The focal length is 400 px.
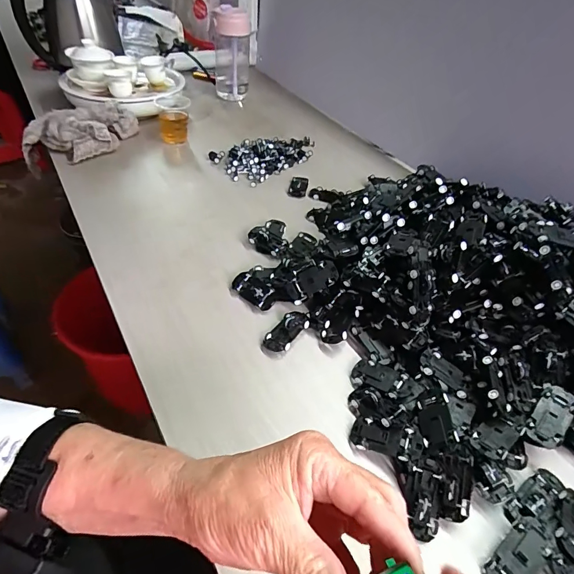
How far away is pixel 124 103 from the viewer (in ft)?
2.500

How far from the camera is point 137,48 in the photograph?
112.9cm

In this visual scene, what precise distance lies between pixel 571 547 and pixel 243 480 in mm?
290

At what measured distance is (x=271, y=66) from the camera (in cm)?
144.1

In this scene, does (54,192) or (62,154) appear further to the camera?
(54,192)

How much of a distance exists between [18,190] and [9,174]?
14.9 cm

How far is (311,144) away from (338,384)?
548 mm

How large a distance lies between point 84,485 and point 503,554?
0.316 meters

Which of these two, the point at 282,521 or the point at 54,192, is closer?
the point at 282,521

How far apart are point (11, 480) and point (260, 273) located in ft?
1.100

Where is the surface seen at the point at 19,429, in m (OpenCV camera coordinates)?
(-0.174, 0.093, 0.258)

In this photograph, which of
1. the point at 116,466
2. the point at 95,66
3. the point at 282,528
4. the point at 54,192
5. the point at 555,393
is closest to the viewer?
the point at 282,528

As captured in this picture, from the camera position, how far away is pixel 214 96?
3.087ft

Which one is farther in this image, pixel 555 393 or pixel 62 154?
pixel 62 154

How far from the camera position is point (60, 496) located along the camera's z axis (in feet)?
0.773

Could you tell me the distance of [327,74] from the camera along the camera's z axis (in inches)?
56.41

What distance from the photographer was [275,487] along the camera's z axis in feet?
0.660

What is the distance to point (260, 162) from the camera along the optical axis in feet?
2.359

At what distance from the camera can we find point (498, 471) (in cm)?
34.7

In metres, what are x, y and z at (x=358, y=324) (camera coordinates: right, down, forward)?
(0.084, 0.044, 0.464)

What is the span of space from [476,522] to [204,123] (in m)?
0.845

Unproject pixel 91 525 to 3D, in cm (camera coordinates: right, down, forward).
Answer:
(-12.2, 14.8, 24.7)

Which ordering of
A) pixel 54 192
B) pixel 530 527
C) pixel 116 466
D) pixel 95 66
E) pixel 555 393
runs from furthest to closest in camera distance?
pixel 54 192 → pixel 95 66 → pixel 555 393 → pixel 530 527 → pixel 116 466
